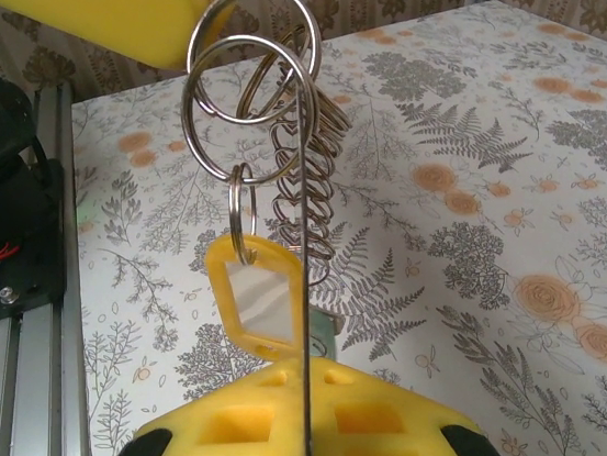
Of pixel (169, 217) and the aluminium rail at (36, 391), the one farther from the camera is pixel (169, 217).
Pixel (519, 59) is at a depth of 0.562 m.
The distance between the lens and pixel (70, 277) is 0.346 m.
The z-distance from the camera to pixel (114, 241) is 0.372 m.
